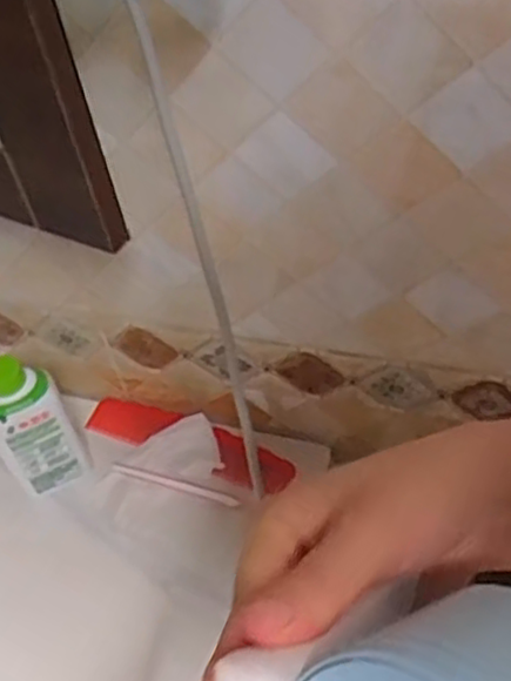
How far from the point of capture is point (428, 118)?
0.441 meters

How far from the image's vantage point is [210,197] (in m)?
0.534

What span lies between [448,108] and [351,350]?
0.232 metres

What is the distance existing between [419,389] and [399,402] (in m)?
0.027

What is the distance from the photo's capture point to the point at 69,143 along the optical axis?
0.403m

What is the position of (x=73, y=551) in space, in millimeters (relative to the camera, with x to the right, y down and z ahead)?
(-170, 198, 749)

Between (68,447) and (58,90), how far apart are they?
37.5cm

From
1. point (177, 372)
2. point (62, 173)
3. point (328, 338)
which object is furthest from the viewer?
point (177, 372)

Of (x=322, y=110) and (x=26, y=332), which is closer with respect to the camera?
(x=322, y=110)

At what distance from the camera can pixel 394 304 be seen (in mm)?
562

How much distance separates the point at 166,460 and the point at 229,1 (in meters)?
0.408

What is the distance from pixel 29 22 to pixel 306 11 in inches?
5.86

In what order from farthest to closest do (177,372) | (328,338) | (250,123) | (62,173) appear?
1. (177,372)
2. (328,338)
3. (250,123)
4. (62,173)

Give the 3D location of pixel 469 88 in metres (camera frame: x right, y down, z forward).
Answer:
(0.119, -0.140, 0.420)

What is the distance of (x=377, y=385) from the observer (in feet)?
2.093

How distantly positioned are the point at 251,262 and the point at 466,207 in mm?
166

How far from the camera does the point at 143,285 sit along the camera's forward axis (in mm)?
627

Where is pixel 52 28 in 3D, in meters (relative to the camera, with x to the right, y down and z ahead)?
(-0.093, -0.143, 0.357)

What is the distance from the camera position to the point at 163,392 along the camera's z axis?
74.1 cm

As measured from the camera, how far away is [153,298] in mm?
637

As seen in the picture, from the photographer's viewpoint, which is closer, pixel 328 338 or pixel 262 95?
pixel 262 95

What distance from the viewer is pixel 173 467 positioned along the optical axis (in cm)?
69.5

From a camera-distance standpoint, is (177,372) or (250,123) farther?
(177,372)
